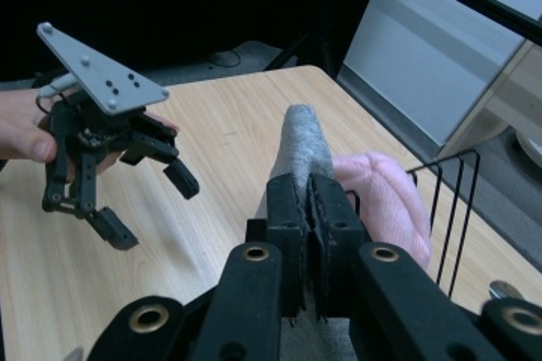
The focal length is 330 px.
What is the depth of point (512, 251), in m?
0.470
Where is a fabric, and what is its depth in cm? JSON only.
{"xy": [371, 175], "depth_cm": 24.3}
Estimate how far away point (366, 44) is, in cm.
167.0
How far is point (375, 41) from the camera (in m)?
1.622
